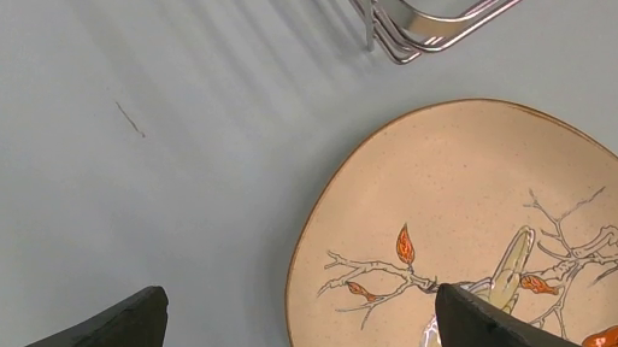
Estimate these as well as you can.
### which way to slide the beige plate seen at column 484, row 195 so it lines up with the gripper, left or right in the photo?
Left

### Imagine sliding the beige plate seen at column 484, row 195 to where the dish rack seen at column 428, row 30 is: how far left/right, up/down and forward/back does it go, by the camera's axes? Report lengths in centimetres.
5.5 cm to the left, 5.0 cm up, 9.2 cm back

